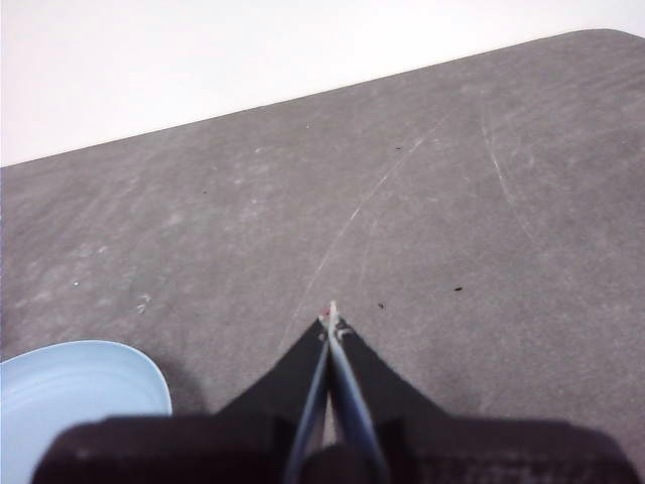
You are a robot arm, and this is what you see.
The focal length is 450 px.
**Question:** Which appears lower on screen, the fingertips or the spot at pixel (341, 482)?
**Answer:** the spot at pixel (341, 482)

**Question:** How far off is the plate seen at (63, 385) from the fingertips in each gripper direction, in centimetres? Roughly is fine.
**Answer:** 18 cm to the left, then 13 cm down, then 13 cm forward

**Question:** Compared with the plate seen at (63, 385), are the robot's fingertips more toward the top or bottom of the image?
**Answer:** top

